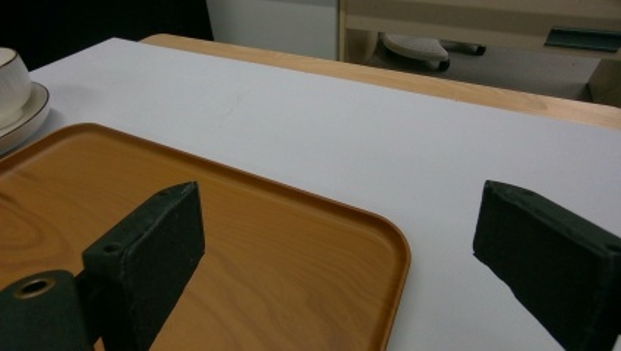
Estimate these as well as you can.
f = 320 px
### Quick check: how far is the spot at (119,126) from the brown wooden tray at pixel (255,242) in centimeters? Round it. Answer in a sentence.
The distance is about 24 centimetres.

### Checking: how far is the brown wooden tray at pixel (255,242) from my camera right now in centimeters? Round it. Answer in a sentence.
That's 24 centimetres.

### I'd like the distance from the camera to the spot at (106,332). I need it in centimeters. Round it. Tell me briefly.
Maybe 6 centimetres.

### What's the camera depth reading for the spot at (119,126) in centimeters? Round it. Tell me briefly.
36 centimetres, roughly.

### What's the depth to the spot at (331,70) in centimeters? Round it. Tell me briefly.
Close to 48 centimetres.

### How much farther away does the spot at (350,32) sit than the spot at (72,205) in centimeters? Round it. Tell me briefly.
Estimated 116 centimetres.

### Find which of the spot at (16,221) and the spot at (112,269) lies farther from the camera. Tell me briefly.
The spot at (16,221), by depth.

